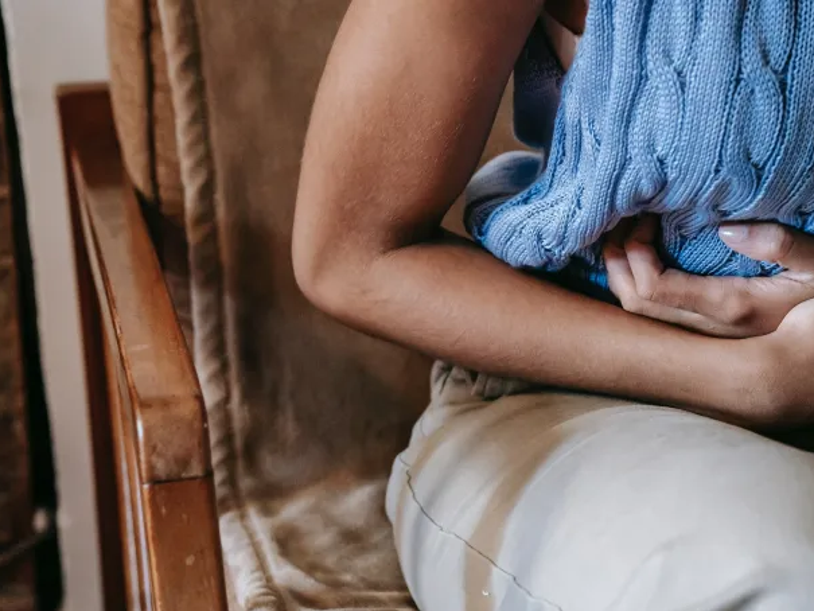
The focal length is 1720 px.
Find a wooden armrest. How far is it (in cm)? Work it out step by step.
Position in the image: (140, 318)
Opposite edges: (89, 140), (186, 477)
Size in the image = sqrt((186 - 89)^2 + (477 - 140)^2) = 351 px
Real size ≈ 20.0 cm
Depth = focal length * real size / size in the image = 1720 * 20.0 / 351 = 98.0 cm
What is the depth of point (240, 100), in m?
1.19
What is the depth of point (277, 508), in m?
1.23
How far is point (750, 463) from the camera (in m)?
0.88
